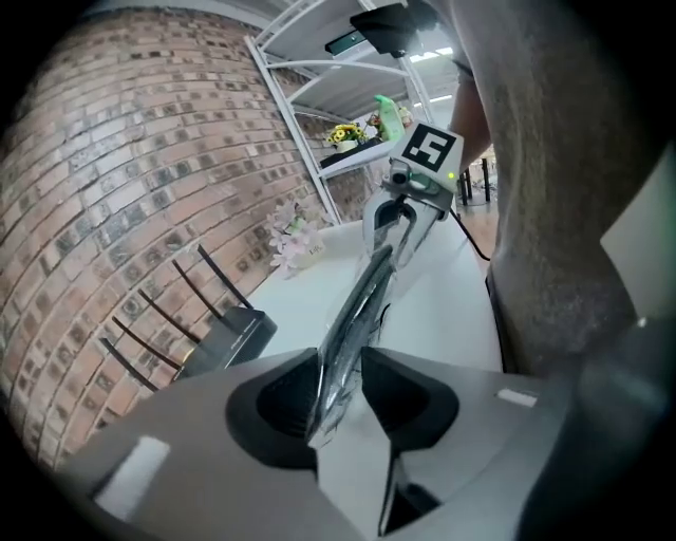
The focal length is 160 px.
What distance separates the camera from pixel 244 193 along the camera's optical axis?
488mm

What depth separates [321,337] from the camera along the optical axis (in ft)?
0.810

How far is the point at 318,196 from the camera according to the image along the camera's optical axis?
0.820m

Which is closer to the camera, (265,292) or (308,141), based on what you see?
(265,292)

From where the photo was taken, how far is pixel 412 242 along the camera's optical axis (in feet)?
0.635

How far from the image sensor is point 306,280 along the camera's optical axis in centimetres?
42.4

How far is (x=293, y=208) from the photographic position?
406mm

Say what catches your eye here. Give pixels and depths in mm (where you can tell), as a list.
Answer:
- router (223, 339): 266 mm
- plastic bag (329, 405)
- white table (438, 313): 197 mm

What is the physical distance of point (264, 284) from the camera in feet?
1.690

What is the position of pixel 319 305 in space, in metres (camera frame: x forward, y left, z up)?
(0.318, 0.035, -0.074)

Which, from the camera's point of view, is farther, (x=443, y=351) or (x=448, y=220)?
(x=448, y=220)

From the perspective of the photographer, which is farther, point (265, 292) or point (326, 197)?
point (326, 197)

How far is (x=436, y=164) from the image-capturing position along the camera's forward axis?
0.148m

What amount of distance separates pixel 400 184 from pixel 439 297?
17.4 centimetres

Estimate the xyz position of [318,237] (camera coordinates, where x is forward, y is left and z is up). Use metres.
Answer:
(0.508, 0.060, 0.105)

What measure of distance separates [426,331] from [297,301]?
0.896 ft

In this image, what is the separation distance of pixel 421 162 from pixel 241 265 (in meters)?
0.540

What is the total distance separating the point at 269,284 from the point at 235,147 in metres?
0.526
